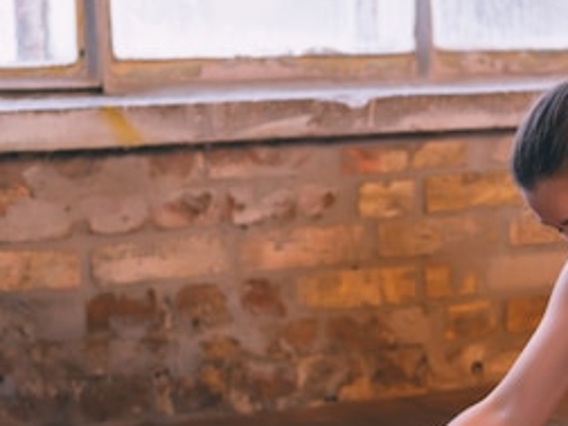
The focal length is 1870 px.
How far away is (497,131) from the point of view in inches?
195

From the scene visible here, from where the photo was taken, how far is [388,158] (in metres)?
4.85

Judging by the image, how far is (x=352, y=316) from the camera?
4.86m

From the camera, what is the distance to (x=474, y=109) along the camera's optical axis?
192 inches

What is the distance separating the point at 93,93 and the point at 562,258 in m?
1.35

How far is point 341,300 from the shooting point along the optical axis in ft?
15.9

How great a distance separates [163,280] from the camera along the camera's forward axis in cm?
465

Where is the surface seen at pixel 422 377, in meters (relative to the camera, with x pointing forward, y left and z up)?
(4.94, -0.37, -0.44)

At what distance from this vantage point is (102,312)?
4.59 m

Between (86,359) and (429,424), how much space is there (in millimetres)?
847

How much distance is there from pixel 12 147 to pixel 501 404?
58.6 inches

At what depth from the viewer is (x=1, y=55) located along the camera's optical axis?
4720 millimetres

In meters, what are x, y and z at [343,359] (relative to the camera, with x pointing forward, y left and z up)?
(4.85, -0.15, -0.38)

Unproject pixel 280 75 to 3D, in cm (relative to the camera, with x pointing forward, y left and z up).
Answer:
(494, 1, 36)

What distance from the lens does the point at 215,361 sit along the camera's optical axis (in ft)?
15.4

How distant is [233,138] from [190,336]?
50 centimetres

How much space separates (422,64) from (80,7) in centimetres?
96

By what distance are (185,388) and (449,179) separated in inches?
35.2
